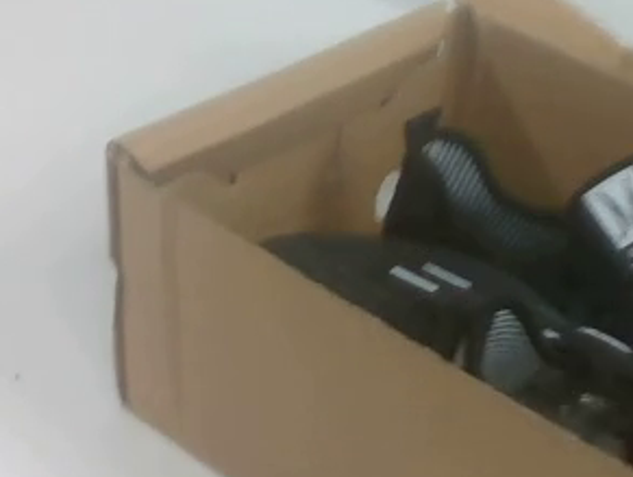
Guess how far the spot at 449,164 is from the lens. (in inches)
21.8 inches
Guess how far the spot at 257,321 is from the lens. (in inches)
18.6 inches
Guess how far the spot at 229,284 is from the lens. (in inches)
18.7 inches
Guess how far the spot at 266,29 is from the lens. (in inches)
34.3 inches
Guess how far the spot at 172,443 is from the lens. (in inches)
21.8 inches
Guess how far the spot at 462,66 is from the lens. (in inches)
24.3 inches
